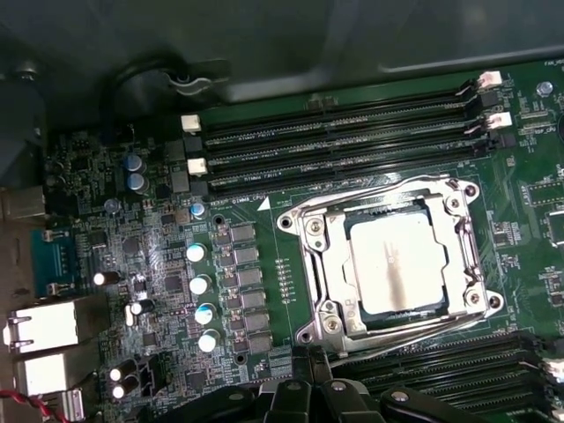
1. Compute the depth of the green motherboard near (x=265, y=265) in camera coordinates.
Around 16.8 centimeters.
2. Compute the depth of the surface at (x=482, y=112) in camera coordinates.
Around 16.8 centimeters.
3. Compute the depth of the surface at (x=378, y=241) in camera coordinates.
Around 16.4 centimeters.
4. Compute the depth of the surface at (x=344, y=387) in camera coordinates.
Around 10.5 centimeters.
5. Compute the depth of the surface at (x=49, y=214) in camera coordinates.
Around 14.7 centimeters.
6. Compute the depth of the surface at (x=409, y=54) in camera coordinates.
Around 16.1 centimeters.
